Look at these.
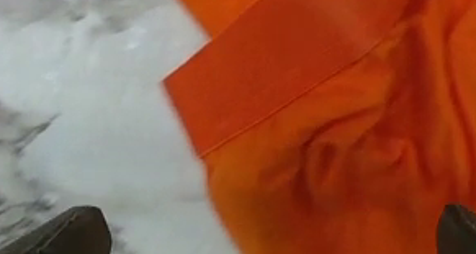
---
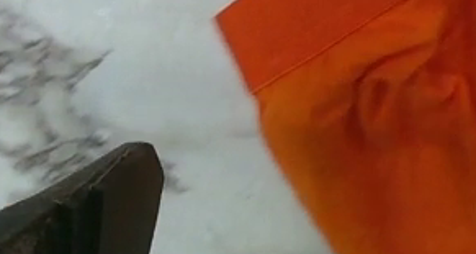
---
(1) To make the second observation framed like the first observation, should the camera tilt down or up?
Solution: Up.
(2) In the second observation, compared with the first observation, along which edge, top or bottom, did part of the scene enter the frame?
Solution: Bottom.
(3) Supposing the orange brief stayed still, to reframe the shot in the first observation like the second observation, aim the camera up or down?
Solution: Down.
